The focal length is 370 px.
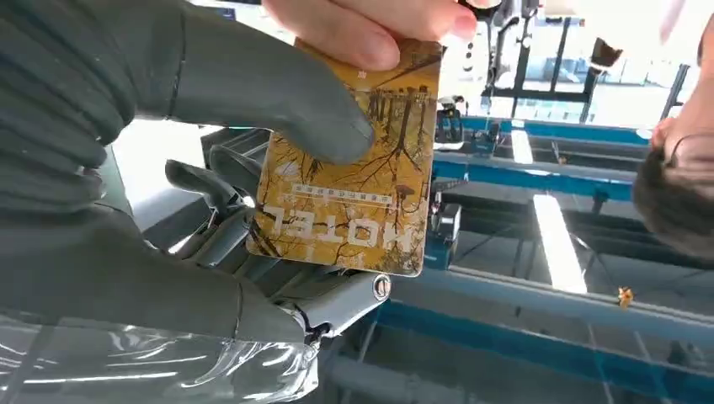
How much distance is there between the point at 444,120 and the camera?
2.037 meters

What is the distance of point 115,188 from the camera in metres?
2.845

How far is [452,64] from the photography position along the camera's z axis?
69.75 inches

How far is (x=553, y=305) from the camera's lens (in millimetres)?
2214

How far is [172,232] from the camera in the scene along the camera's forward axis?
3.201 meters

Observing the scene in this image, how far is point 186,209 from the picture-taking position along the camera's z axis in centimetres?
348.9

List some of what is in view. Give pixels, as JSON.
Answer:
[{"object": "gold card", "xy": [354, 189]}]
